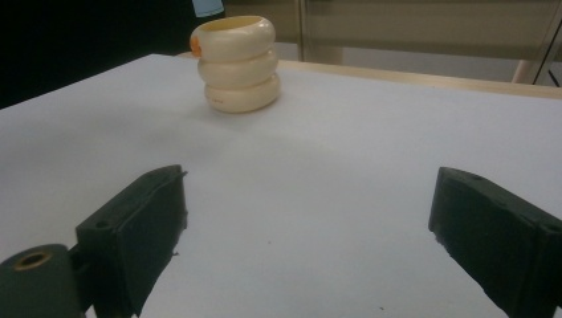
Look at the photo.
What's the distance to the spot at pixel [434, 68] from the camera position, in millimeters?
1587 millimeters

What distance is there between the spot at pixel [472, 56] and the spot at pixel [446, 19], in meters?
0.227 meters

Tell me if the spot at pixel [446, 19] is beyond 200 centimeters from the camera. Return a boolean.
false

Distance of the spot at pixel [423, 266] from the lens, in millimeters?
178 millimeters

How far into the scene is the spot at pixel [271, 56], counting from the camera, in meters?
0.350 meters

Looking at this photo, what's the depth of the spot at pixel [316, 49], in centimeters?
181.8 centimeters

